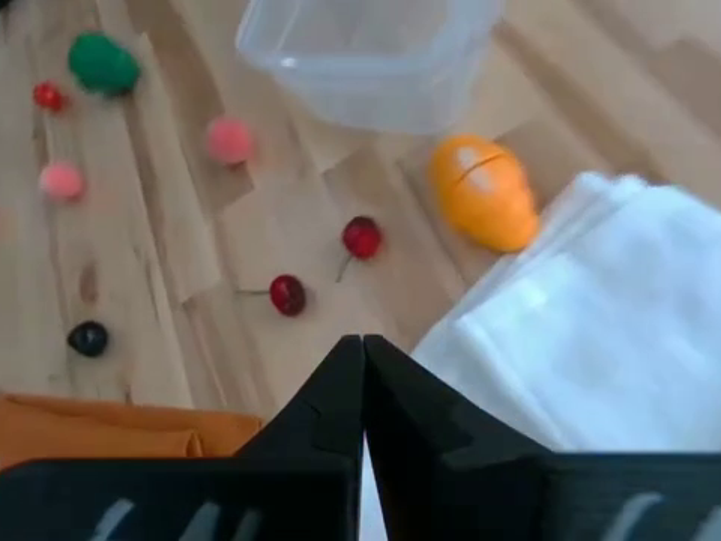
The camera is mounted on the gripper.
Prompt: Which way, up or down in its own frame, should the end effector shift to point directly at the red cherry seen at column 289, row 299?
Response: down

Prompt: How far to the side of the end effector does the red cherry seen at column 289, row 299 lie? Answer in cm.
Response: left 2.9

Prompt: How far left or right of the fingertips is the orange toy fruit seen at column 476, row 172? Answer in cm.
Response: right 6.5

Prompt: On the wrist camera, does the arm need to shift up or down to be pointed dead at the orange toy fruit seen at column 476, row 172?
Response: up

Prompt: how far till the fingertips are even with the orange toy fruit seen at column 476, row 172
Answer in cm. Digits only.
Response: 14.4

